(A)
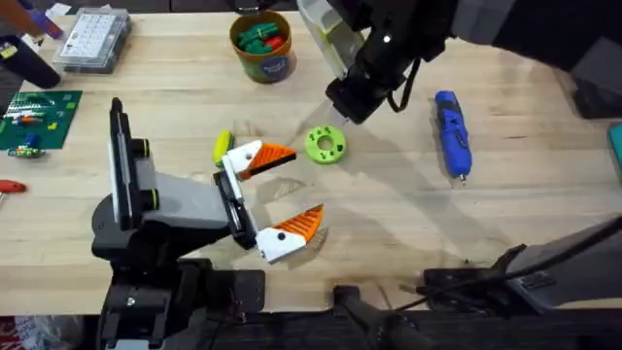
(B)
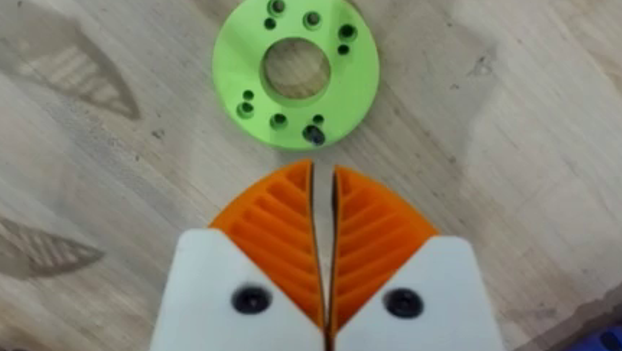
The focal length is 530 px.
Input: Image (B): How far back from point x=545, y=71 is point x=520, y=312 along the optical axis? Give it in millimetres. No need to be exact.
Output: around 66 millimeters
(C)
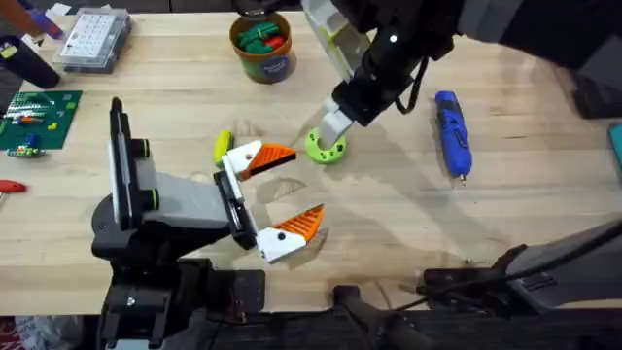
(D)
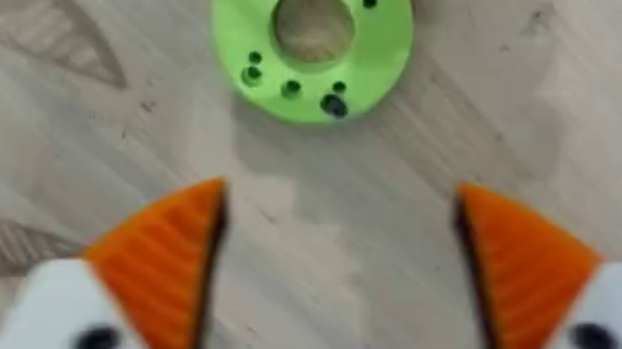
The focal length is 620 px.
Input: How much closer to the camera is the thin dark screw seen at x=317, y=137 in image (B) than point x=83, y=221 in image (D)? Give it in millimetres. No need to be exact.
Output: 47 millimeters
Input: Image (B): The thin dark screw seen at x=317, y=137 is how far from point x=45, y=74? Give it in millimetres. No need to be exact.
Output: around 160 millimeters
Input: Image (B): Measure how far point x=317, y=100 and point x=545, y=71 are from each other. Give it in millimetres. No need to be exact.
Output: around 129 millimeters
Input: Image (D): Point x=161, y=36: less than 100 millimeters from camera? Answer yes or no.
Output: no
